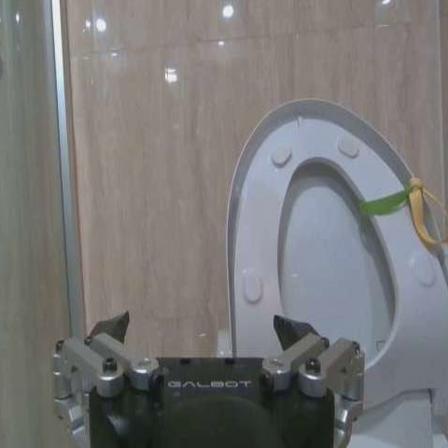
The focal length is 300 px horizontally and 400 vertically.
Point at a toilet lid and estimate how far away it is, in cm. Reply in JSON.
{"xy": [319, 263], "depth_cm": 59.3}
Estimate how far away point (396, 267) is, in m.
0.52
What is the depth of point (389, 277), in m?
0.56
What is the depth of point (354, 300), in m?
0.58
